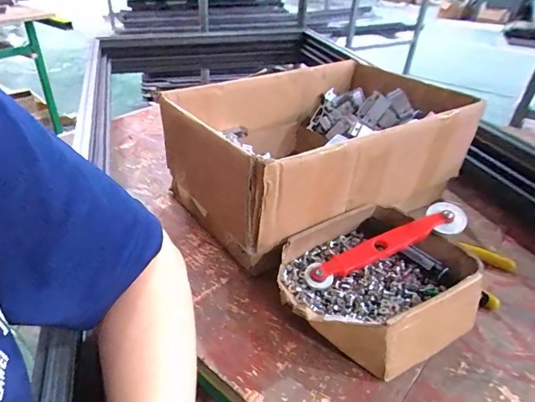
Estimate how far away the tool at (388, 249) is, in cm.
45.9
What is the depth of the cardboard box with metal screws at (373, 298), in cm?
43.9
